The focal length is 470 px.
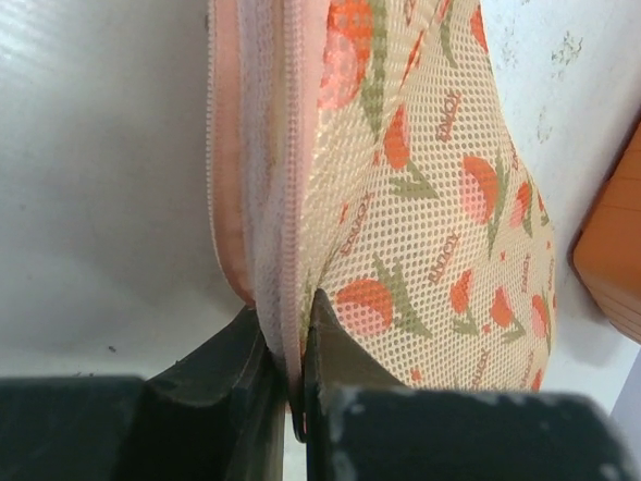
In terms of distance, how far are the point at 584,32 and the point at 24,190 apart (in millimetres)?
334

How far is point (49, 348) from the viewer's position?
15.0 cm

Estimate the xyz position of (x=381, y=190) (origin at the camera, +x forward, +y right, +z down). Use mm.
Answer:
(169, 22, -18)

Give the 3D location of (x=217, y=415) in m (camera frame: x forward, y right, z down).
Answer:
(0.051, -0.011, 0.019)

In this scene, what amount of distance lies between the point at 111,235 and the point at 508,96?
0.229m

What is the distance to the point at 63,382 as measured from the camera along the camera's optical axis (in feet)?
0.110

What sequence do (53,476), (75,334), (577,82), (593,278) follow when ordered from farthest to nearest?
(593,278), (577,82), (75,334), (53,476)

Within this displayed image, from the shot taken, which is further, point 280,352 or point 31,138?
point 31,138

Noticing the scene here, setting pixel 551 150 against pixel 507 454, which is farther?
pixel 551 150

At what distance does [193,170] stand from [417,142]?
0.281 ft

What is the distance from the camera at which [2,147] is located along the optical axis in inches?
4.98

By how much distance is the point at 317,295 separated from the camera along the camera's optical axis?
0.426 ft

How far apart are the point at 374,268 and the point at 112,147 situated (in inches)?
3.81

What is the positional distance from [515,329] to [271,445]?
7.22 inches

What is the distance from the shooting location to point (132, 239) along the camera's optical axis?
157 millimetres

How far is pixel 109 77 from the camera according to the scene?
5.44 inches

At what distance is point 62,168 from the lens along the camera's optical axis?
0.450ft

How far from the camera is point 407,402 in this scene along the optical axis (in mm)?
32

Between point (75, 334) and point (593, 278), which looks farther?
point (593, 278)

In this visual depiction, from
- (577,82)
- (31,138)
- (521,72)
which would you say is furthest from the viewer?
(577,82)

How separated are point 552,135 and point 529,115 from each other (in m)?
0.038

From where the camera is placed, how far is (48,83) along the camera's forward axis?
12.9 centimetres

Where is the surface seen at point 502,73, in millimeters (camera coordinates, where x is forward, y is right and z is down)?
(263, 101, -93)
